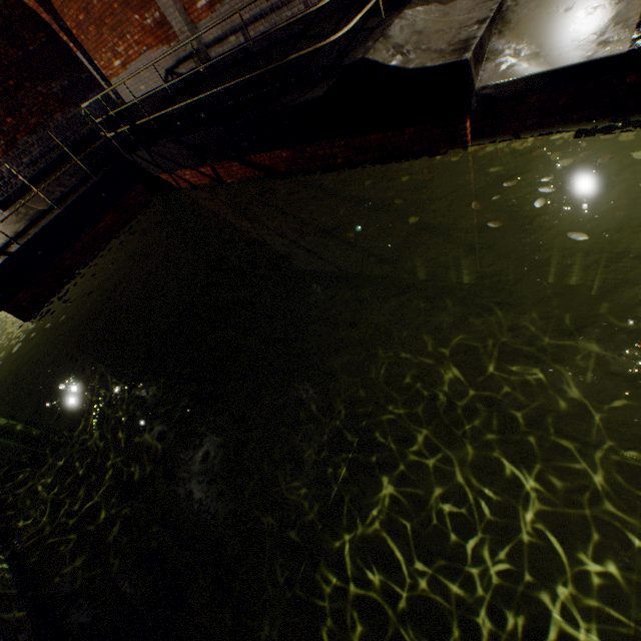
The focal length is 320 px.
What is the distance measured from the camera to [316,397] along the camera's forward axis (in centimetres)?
808

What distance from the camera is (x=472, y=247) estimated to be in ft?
20.1

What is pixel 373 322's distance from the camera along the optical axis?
810cm

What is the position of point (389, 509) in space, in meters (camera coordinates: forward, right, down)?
(6.03, 1.29, 3.55)

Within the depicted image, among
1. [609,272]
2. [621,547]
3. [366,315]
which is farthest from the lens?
[366,315]

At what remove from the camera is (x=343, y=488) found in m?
6.44

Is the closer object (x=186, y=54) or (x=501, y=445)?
(x=501, y=445)

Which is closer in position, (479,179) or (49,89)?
(479,179)

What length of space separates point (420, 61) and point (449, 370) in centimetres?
535

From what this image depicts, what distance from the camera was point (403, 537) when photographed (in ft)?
18.7

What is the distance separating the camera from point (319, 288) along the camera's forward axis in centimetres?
930

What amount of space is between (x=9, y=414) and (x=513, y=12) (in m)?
14.7

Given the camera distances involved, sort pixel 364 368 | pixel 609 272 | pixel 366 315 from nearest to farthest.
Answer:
pixel 609 272
pixel 364 368
pixel 366 315

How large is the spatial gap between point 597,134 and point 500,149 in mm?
1089

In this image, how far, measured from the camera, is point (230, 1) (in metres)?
6.64

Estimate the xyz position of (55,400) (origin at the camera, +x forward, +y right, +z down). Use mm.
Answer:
(12594, -10410, 3129)

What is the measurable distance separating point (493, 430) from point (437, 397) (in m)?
1.14

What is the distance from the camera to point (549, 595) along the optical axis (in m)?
4.61

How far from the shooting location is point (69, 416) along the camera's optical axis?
1158 centimetres

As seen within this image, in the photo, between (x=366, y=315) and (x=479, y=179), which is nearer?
(x=479, y=179)

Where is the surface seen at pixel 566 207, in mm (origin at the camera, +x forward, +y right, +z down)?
(4930, 3782, -1733)

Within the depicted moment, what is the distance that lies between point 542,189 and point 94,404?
1346cm

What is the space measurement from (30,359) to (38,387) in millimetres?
2274
